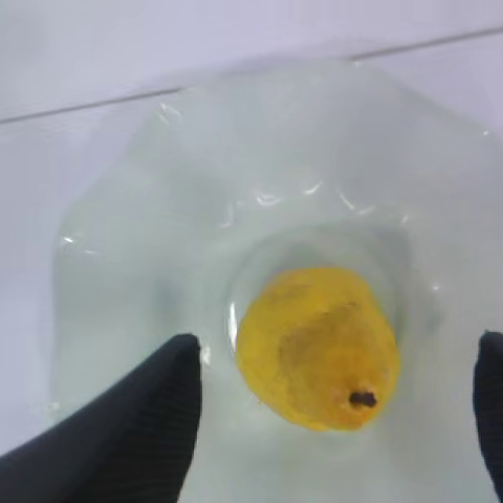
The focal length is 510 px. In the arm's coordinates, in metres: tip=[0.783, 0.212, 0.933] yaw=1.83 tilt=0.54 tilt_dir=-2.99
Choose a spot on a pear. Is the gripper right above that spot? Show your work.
Pear: pixel (319, 345)
Spot straight below the gripper: (321, 352)
Error right in the picture ≈ 0.000 m
Error up in the picture ≈ 0.002 m
Picture right, in the arm's axes = (cos(yaw), sin(yaw)) = (cos(1.83), sin(1.83)) = (-0.256, 0.967)
Picture up, in the arm's axes = (-sin(yaw), cos(yaw)) = (-0.967, -0.256)
Move = error right × picture right + error up × picture up = 0.000 × (-0.256, 0.967) + 0.002 × (-0.967, -0.256) = (-0.002, -0.001) m
Target = tip + move = (0.783, 0.212) + (-0.002, -0.001) = (0.781, 0.211) m
Distance to move = √((-0.002)² + (-0.001)²) = 0.002 m
Lined up (within 0.02 m)? 0.002 < 0.02, so yes
